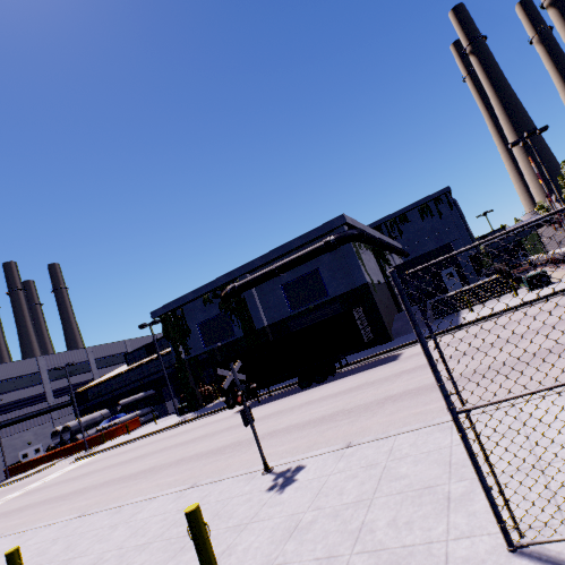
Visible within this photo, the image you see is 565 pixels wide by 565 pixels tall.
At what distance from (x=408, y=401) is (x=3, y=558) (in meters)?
12.8

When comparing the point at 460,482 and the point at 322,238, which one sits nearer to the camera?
the point at 460,482

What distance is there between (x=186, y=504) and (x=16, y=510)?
18814 millimetres

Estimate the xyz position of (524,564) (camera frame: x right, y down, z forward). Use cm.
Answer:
(234, 270, 338)

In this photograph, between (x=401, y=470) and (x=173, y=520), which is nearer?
(x=401, y=470)

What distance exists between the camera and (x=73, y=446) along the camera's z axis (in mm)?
44963

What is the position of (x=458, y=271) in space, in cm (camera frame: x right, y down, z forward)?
(1918, -126, 3789)

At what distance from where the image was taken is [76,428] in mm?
48284

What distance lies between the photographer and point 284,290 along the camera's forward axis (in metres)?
32.2

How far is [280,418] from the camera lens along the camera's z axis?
1690cm

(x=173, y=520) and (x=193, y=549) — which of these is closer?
(x=193, y=549)

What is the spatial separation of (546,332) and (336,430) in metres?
8.45

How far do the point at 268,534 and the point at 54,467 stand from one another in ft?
145

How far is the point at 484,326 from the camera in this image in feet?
62.2

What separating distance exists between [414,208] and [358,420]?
164 ft

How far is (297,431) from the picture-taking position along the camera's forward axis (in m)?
13.2

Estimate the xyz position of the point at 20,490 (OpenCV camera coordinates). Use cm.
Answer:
(-2036, 1632, 3079)

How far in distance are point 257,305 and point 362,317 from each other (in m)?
12.0

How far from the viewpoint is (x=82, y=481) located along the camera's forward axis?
22.3m

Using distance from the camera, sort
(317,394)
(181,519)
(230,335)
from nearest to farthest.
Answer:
(181,519), (317,394), (230,335)

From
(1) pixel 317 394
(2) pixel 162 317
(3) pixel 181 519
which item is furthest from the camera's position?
(2) pixel 162 317

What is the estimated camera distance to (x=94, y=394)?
56770 mm

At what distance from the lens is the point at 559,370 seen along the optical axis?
332 inches
